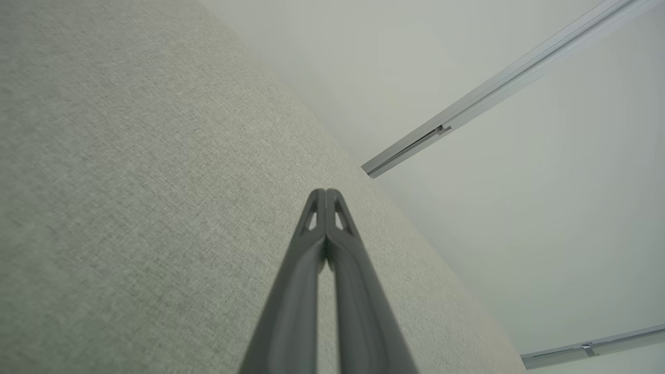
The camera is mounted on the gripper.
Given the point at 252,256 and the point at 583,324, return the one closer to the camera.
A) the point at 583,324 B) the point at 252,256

B

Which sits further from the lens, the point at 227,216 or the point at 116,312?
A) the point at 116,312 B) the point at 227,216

B

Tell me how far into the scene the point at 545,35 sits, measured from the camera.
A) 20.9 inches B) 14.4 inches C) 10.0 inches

A

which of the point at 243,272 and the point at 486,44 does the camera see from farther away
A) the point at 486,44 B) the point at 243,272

A

